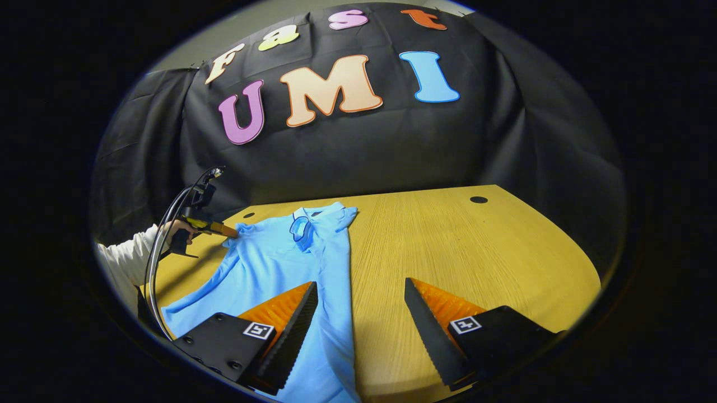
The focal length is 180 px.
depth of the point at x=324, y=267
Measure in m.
0.285 m

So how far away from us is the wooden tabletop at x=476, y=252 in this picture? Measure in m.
0.255 m

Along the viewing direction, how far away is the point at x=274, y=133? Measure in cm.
59.8 cm

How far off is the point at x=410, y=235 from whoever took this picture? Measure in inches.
13.8 in

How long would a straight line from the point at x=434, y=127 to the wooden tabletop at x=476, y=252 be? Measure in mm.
478 mm

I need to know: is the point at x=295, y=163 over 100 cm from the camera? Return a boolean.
false

